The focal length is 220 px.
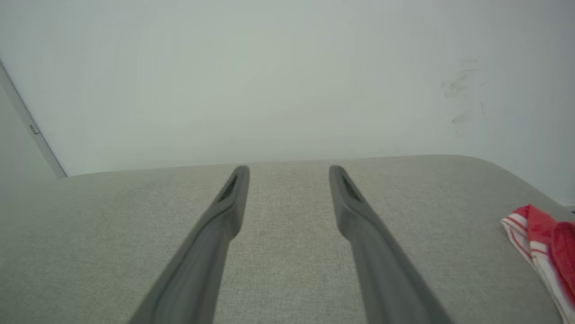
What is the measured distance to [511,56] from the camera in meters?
0.499

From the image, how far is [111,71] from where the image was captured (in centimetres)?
64.0

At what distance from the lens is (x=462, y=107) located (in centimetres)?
56.4

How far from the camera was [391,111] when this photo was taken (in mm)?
592

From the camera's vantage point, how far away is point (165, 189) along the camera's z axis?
41.6 cm

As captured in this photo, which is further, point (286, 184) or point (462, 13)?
point (462, 13)

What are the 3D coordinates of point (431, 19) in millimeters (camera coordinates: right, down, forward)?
(339, -327, 491)

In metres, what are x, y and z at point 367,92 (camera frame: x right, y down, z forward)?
(0.217, -0.180, 0.579)

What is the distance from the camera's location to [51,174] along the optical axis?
82.2 cm

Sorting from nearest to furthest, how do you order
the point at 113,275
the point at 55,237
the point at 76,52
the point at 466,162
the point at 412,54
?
1. the point at 113,275
2. the point at 55,237
3. the point at 466,162
4. the point at 412,54
5. the point at 76,52

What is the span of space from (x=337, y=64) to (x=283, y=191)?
0.382 metres

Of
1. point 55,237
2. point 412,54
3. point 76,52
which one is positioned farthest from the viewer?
point 76,52

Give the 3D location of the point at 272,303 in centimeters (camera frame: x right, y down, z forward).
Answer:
(-1.2, 13.5, 20.3)

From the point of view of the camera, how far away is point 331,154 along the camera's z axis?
0.667 metres

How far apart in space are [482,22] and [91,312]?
2.804 ft

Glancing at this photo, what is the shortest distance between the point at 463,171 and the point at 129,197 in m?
0.619

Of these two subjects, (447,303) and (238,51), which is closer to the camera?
(447,303)

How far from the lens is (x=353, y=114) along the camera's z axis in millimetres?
607

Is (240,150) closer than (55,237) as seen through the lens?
No

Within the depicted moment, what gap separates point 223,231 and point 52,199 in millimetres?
607

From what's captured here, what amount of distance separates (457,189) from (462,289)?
185 millimetres

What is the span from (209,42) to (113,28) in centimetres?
28.3

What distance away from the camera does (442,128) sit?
23.37 inches
